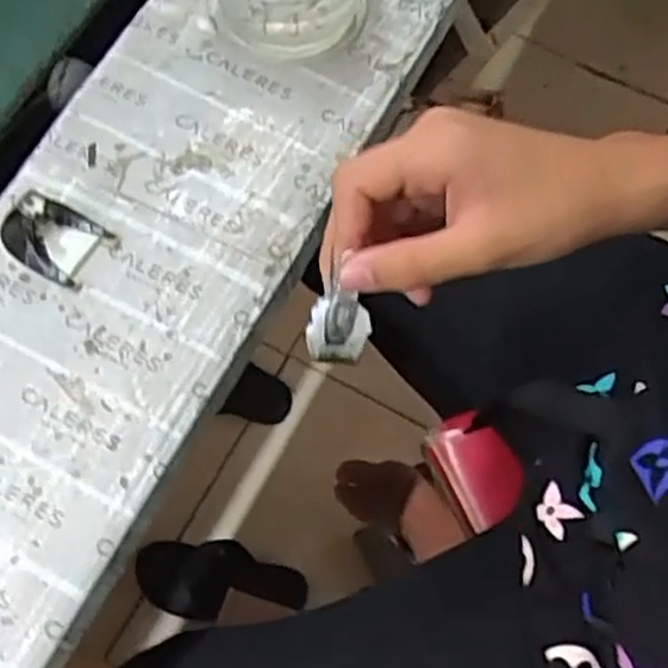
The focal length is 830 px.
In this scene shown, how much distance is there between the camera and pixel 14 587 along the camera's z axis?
46.9 centimetres

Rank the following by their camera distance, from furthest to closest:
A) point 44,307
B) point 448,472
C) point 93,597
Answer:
point 448,472
point 44,307
point 93,597

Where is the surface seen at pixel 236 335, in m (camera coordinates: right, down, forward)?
(-0.064, 0.002, 0.536)

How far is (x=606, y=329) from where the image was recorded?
20.14 inches

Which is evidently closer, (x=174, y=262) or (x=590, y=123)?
(x=174, y=262)

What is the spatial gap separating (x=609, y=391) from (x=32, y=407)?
345mm

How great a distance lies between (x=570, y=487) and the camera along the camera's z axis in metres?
0.463

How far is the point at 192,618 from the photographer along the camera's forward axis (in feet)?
4.036

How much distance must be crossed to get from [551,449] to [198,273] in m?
0.247

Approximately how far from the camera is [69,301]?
53.5 centimetres

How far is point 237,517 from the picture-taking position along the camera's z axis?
1.320 meters

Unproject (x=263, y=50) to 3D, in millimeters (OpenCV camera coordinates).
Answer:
(-51, -201, 604)

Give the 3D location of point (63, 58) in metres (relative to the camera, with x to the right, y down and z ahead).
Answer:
(-0.206, -0.207, 0.633)

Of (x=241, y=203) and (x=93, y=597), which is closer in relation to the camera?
(x=93, y=597)

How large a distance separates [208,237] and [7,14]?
0.364 metres

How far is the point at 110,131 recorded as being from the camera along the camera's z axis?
582 millimetres

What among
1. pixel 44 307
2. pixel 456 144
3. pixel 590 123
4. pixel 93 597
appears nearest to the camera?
pixel 456 144

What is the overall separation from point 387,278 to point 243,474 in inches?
40.35

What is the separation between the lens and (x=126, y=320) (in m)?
0.532

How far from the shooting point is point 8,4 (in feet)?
2.452

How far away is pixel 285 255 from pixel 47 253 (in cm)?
15.5

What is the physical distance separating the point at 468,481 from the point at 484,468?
1.5 centimetres

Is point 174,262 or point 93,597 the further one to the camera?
point 174,262
